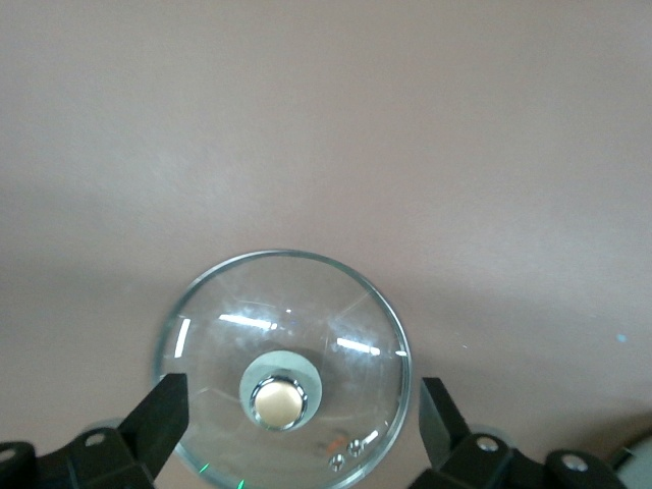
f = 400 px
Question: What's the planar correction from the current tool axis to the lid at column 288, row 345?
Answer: Left 2.8 cm, down 4.6 cm.

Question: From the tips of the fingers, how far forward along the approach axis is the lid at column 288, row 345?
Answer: About 20.2 cm.

